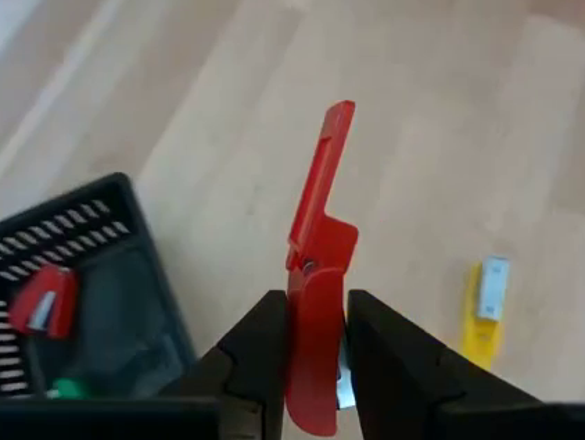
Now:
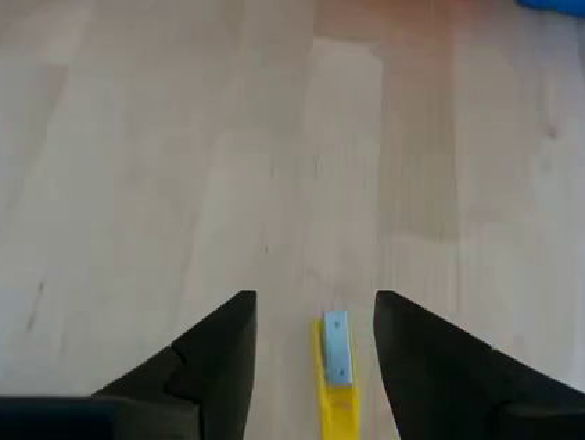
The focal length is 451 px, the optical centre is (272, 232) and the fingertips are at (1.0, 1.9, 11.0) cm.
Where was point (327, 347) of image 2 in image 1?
[482, 287]
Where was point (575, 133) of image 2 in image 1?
out of view
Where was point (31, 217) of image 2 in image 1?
[258, 135]
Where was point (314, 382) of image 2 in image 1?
[461, 314]
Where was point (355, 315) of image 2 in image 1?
[514, 266]
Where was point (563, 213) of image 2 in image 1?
out of view
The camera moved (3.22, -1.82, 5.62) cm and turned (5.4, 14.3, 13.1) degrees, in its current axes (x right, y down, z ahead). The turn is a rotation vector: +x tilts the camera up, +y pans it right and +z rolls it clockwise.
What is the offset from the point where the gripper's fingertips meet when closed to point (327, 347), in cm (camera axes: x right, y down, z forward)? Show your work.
In image 1: (482, 287)
Lens distortion: small
Without the rotation = (482, 287) rotated by (-5.4, -14.3, -13.1) degrees = (370, 291)
Disparity in y = 291 - 347 = -56 px
Pixels from centre = 291 - 232 = 59 px
Depth = (focal length * move down - pixels from centre * move ahead) / disparity = (451 * (-1.82) - 59 * 5.62) / (-56) = (-820.82 - 331.58) / (-56) = -1152.4 / (-56) = 20.6 cm
Right of the camera = (x - centre x) * depth / focal length = (327 - 272) * 20.6 / 451 = 2.5 cm
Down from the camera = (y - centre y) * depth / focal length = (347 - 232) * 20.6 / 451 = 5.3 cm
From the fingertips = (right, down, depth) - fingertips = (2.5, 5.3, 20.6) - (1.0, 1.9, 11.0) = (1.5, 3.4, 9.6) cm
Between the fingers? no
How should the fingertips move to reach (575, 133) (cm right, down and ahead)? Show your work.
In image 1: out of view, so can't triangulate
Estimated depth ~ 28.5 cm
Right of the camera ~ 19.4 cm
Down from the camera ~ -6.3 cm
From the fingertips = (right, down, depth) - fingertips = (19.4, -6.3, 28.5) - (1.0, 1.9, 11.0) = (18.4, -8.2, 17.5) cm
Between the fingers? no
